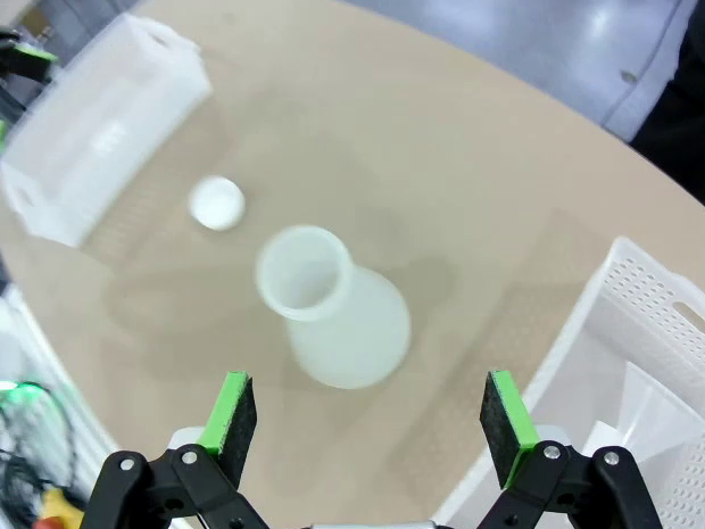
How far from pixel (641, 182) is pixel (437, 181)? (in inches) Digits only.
9.1
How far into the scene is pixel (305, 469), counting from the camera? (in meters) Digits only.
0.329
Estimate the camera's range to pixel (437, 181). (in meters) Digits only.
0.391
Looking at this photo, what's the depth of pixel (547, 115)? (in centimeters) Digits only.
39.9
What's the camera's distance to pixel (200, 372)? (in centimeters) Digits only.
36.8
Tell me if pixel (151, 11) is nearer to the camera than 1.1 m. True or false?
True.
